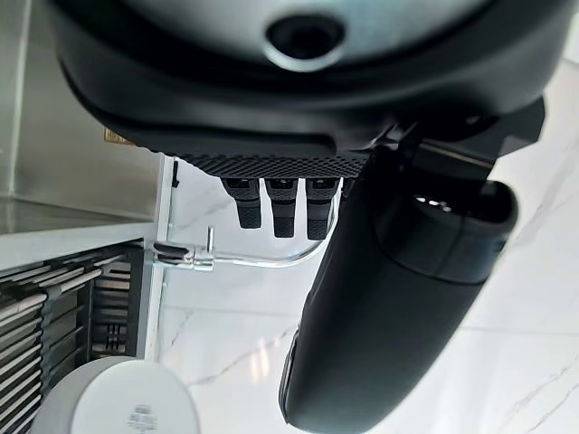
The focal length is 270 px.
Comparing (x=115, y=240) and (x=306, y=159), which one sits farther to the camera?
(x=115, y=240)

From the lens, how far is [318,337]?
0.076 metres

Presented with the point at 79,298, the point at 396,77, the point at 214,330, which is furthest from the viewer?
the point at 214,330

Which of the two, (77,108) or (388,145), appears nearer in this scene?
(388,145)

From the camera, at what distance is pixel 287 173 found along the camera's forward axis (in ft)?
0.375

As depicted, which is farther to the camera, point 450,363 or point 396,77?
point 450,363

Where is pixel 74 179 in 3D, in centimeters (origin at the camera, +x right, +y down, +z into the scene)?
(-33.9, -7.3, 40.8)

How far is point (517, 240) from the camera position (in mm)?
648

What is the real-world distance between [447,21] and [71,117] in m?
0.534

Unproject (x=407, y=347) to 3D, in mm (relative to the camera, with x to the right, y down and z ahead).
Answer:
(26, 30, 68)

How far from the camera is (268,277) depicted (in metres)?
0.615

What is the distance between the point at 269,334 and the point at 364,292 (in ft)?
2.034

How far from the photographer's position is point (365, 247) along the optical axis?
62mm

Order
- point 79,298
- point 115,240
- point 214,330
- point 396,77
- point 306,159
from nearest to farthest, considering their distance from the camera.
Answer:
point 396,77
point 306,159
point 115,240
point 79,298
point 214,330

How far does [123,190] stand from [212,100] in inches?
18.12

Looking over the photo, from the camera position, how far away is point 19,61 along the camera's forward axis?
1.248 feet

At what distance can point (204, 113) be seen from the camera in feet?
0.187

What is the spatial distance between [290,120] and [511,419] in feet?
3.387

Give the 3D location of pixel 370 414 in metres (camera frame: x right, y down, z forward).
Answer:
(0.020, 0.056, 0.082)

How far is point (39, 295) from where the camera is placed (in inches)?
8.29

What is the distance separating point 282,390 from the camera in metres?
0.099

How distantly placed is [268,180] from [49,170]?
0.435 meters
